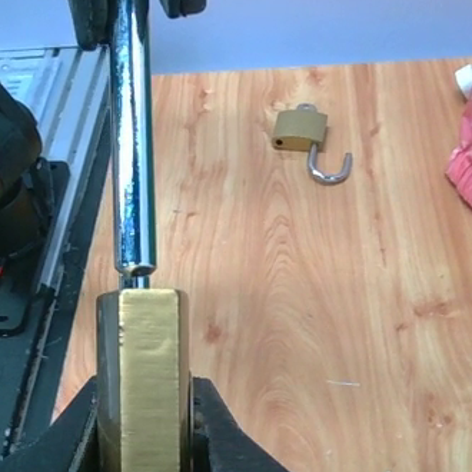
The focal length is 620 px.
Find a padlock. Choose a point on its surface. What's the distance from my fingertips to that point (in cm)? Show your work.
Where the fingertips would meet: pixel (155, 393), depth ≈ 14.9 cm
Padlock: pixel (301, 123), depth ≈ 58.8 cm
Ahead = object depth - fingertip depth = 58.8 - 14.9 = 43.9 cm
Right of the fingertips ≈ 12.1 cm
Down from the fingertips ≈ -20.0 cm
Distance = √(ahead² + right² + down²) = √(43.9² + 12.1² + (-20.0)²) = 49.7 cm
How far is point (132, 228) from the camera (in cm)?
11.1
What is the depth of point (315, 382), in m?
0.445
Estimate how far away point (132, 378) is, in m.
0.098
